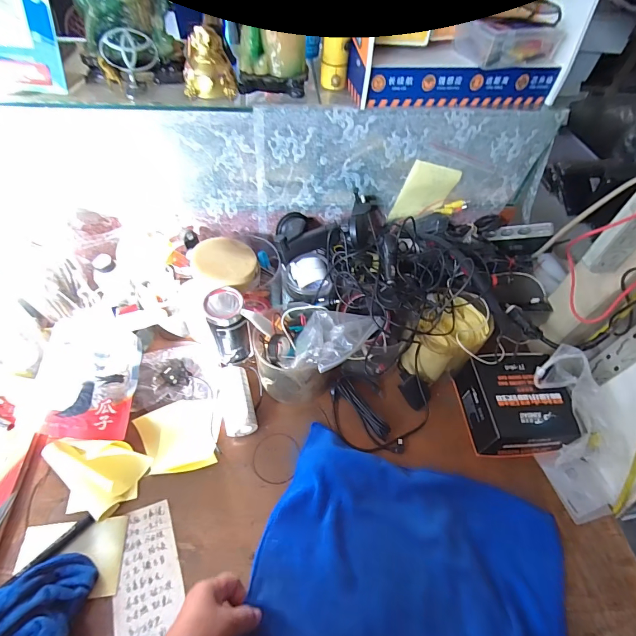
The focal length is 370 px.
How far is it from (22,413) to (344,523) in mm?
500

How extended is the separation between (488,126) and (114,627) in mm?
834

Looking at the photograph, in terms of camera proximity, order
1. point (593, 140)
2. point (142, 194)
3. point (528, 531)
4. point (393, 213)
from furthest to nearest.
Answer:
point (593, 140) > point (393, 213) > point (142, 194) > point (528, 531)

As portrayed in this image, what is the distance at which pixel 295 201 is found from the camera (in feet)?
2.063

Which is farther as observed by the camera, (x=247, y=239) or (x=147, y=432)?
(x=247, y=239)

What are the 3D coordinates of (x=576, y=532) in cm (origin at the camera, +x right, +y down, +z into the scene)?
(36.0, 29.9, 51.3)

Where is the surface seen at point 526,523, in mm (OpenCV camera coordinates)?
(290, 286, 513)

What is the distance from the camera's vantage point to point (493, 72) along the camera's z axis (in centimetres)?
53.1

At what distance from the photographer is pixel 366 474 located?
1.726 feet

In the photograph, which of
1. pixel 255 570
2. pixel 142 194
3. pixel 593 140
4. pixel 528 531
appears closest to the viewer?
pixel 255 570

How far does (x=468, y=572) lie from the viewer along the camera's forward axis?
0.471m

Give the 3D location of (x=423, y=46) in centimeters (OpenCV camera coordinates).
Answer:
(14.8, -38.0, 51.6)

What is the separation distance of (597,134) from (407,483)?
6.989 ft

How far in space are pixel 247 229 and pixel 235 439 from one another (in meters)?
0.361

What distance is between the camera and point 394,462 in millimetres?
558

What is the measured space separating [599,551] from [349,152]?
2.192ft

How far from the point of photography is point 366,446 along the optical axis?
59.7 centimetres

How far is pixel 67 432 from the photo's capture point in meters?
0.523

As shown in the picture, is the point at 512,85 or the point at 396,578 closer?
the point at 396,578

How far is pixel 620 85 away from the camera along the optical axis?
5.482 feet

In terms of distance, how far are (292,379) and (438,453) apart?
25.6 centimetres

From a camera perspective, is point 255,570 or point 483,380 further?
point 483,380

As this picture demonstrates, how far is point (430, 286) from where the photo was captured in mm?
593
